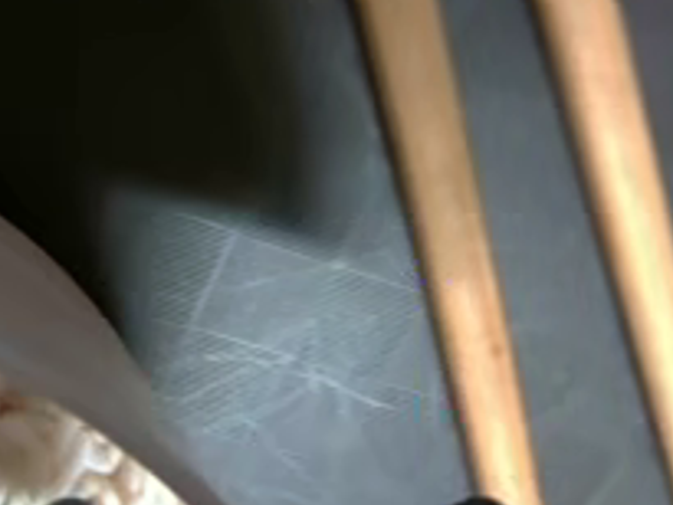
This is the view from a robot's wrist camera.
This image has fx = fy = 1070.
Looking at this photo, is point 280,444 farther from the camera than point 136,159? Return a boolean.
true
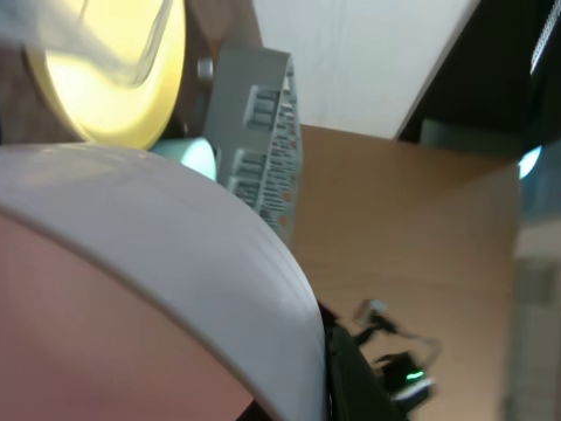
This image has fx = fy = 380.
Looking at this photo, is point 381,25 farther from the camera than point 388,223? Return a boolean.
false
